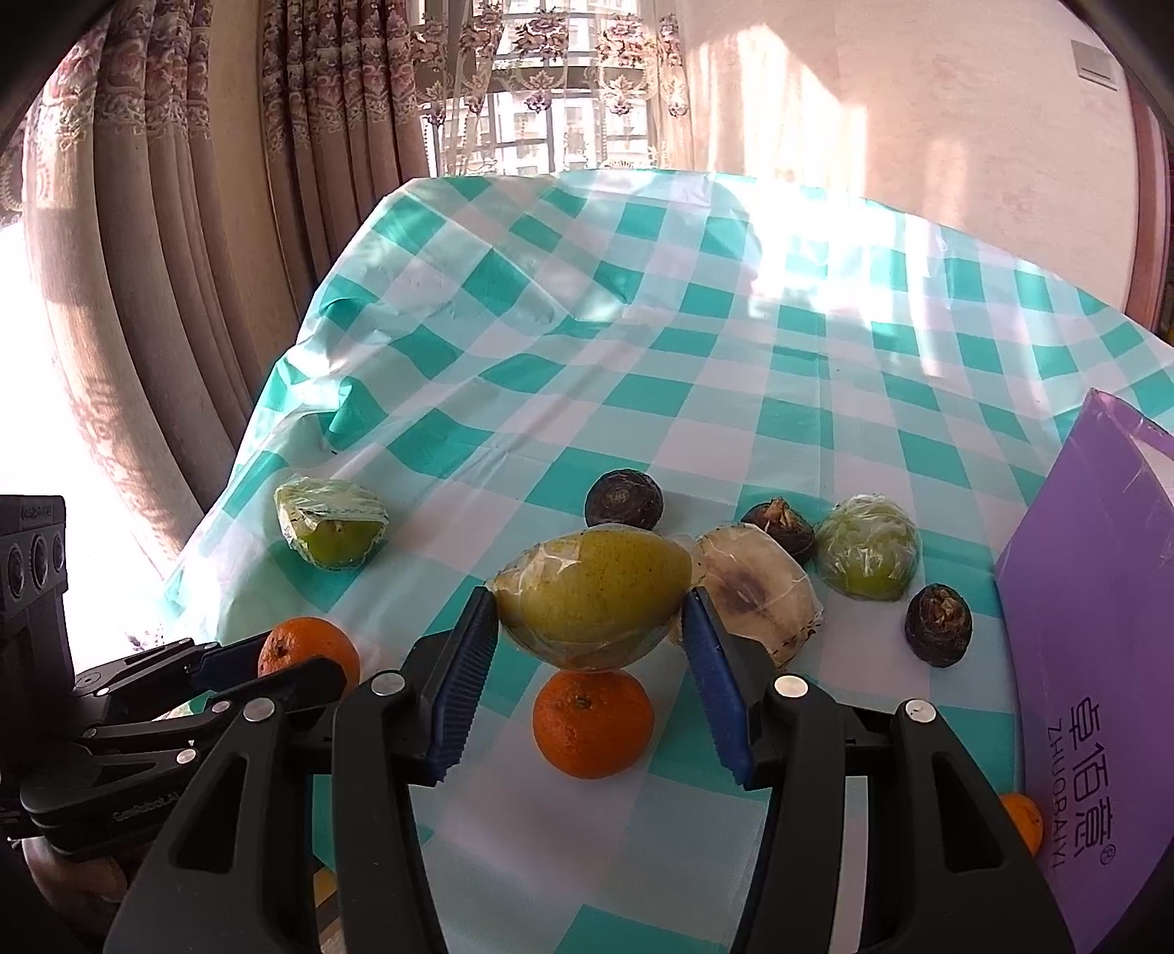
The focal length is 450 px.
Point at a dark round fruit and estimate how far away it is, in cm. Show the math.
Location: (629, 498)
Edge pixels: (587, 496), (662, 500)
Size in the image = sqrt((662 - 587)^2 + (500 - 496)^2) = 75 px
Real size ≈ 3.8 cm
Distance from the camera = focal length * real size / size in the image = 450 * 3.8 / 75 = 22.8 cm
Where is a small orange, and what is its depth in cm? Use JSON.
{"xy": [593, 720], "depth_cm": 12.7}
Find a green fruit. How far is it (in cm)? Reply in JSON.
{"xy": [866, 544], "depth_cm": 17.4}
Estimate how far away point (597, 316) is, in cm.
47.4
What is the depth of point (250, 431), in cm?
33.7
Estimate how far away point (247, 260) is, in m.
0.579
